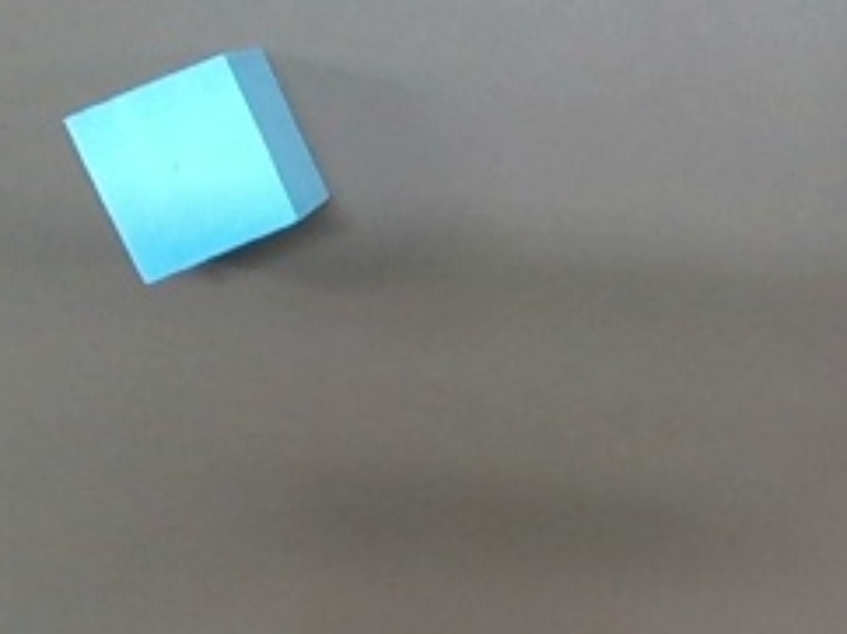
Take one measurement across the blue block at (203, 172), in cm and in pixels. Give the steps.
True size ≈ 6.0 cm
Opposite edges: (163, 79), (235, 247)
Size in pixels = √((235 − 163)² + (247 − 79)²) = 183 px
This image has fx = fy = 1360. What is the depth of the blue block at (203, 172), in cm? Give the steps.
Depth = focal length × true size / size in pixels = 1360 × 6.0 / 183 = 44.6 cm
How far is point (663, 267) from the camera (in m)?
0.53
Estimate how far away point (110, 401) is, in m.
0.54
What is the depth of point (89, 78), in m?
0.51
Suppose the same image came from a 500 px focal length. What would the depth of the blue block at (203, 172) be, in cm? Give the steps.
Depth = focal length × true size / size in pixels = 500 × 6.0 / 183 = 16.4 cm
